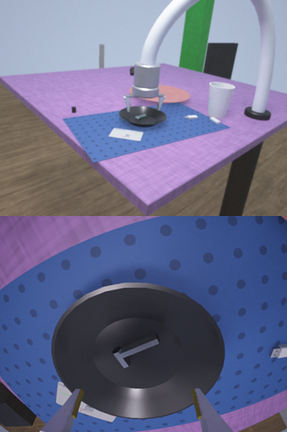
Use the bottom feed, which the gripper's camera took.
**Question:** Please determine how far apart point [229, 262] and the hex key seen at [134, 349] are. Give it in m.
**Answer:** 0.103 meters.

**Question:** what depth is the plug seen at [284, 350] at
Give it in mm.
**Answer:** 142 millimeters.

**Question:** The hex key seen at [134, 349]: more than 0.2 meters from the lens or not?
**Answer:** No.

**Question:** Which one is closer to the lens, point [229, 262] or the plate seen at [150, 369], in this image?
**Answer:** Point [229, 262].

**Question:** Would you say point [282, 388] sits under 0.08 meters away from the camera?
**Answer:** No.

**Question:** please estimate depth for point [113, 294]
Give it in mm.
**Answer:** 106 millimeters.

